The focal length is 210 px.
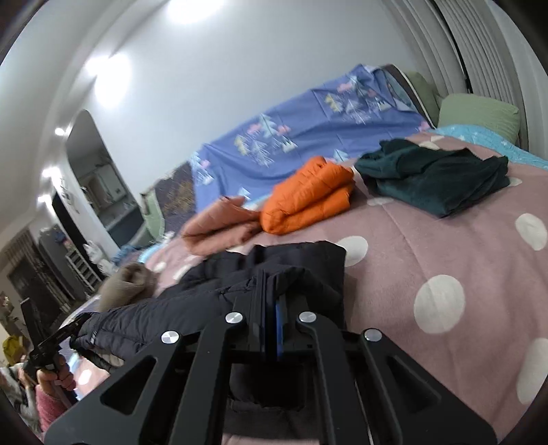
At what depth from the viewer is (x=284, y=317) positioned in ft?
0.270

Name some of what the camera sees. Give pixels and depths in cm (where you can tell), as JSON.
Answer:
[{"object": "jacket", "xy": [192, 308]}, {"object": "dark green garment", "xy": [435, 174], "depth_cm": 29.1}]

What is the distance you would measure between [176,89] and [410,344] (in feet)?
5.872

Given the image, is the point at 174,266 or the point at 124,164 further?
the point at 124,164

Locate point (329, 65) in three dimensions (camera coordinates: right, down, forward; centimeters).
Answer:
(35.0, -96.2, 98.3)

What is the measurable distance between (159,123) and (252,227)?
55.21 inches

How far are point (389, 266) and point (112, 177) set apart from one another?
4.553 m

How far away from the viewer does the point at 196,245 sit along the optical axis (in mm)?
623

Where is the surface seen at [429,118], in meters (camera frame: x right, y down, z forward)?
(0.870, -0.577, 0.809)

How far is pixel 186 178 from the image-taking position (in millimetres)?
1389

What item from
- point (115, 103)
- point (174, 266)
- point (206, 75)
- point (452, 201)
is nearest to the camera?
point (452, 201)

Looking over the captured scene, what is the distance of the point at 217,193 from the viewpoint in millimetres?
1254

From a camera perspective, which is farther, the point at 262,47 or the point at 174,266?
the point at 262,47

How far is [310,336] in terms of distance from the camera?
7.2 cm

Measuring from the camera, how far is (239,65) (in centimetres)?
109.0

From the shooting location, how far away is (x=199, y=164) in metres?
1.327

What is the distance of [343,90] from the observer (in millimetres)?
932

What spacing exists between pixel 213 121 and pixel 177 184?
1.717 feet
